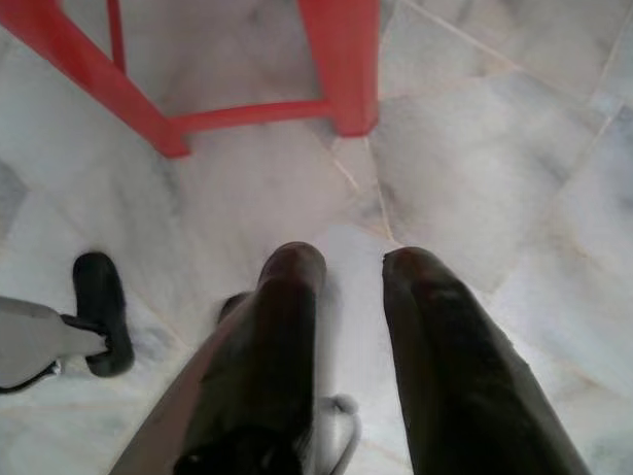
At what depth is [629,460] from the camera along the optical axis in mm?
623

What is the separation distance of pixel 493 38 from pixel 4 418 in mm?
950

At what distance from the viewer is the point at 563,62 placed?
598mm

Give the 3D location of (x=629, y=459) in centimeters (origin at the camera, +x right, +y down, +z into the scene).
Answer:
(46.4, 32.8, 62.3)

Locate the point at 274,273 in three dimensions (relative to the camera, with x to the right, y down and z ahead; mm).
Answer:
(-9, 7, 84)

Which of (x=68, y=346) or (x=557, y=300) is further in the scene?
(x=557, y=300)

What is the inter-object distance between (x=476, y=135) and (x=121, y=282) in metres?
0.579

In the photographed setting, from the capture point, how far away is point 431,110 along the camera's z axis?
23.97 inches

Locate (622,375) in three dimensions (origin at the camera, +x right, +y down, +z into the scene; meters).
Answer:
(0.452, 0.204, 0.619)

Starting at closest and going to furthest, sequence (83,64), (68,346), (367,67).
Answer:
(83,64) < (367,67) < (68,346)

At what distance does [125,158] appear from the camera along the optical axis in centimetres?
62.8

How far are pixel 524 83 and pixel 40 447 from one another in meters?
0.928

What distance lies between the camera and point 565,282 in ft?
2.014

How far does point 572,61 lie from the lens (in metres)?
0.597

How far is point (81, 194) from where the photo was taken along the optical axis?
63.3cm

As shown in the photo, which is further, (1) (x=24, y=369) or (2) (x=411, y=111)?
(2) (x=411, y=111)

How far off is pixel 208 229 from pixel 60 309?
0.269 metres

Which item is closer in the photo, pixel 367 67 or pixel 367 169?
pixel 367 67

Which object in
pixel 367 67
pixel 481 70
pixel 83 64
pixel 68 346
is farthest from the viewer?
pixel 481 70

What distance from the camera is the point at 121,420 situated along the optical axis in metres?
0.647

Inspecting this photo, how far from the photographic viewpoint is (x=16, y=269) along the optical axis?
644 mm

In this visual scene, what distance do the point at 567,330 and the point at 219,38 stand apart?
26.54 inches

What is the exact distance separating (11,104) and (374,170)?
0.563 meters
